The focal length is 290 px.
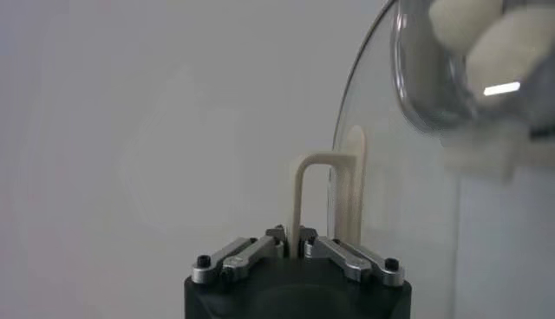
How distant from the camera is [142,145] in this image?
588 millimetres

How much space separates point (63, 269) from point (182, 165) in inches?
13.23

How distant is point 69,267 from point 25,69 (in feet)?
1.39

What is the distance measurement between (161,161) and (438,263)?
58.7 cm

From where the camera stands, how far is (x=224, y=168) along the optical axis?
58.1 centimetres

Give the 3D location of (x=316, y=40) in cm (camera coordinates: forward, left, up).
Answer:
(56.9, -7.4, 24.0)

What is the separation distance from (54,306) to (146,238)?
0.812ft

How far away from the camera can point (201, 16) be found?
0.58 m

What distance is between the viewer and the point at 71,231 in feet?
1.95

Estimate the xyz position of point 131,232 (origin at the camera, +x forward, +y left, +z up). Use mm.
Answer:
(586, 305, -149)

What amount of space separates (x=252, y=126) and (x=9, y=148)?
515 mm

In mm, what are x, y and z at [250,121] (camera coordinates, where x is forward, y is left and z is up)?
(578, 58, 79)

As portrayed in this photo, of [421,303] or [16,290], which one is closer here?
[421,303]

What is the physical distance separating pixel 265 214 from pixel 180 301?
0.827ft

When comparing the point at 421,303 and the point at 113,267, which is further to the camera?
the point at 113,267

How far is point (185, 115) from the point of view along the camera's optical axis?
0.58 meters

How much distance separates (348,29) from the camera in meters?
0.56

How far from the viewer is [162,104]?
0.59 metres

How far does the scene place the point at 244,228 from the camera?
1.894 feet

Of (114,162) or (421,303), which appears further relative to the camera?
(114,162)

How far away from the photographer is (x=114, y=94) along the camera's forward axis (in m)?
0.59
